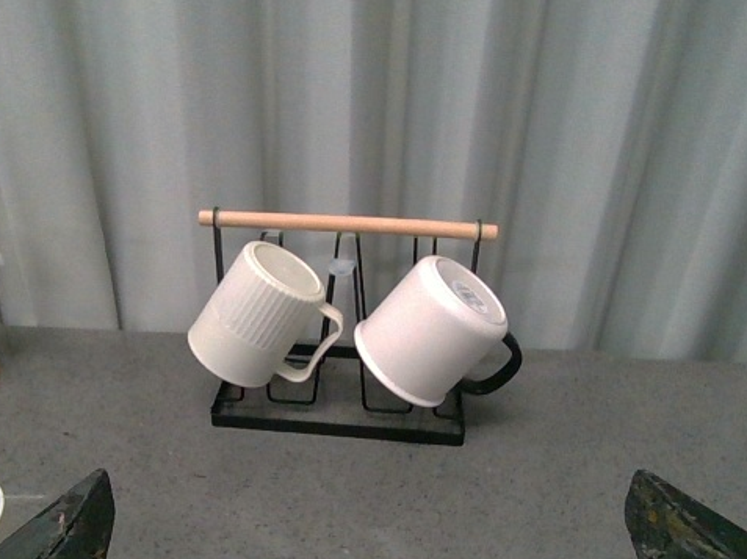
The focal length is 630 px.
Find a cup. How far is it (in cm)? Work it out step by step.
Location: (245, 334)
Edges: (230, 382), (308, 267)
Apparent size = sqrt((308 - 230)^2 + (382 - 267)^2) = 139 px
Real size: about 11.4 cm
Depth = focal length * real size / apparent size = 630 * 11.4 / 139 = 51.7 cm
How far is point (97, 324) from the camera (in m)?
0.72
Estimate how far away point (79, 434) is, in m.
0.55
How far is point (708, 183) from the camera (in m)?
0.59
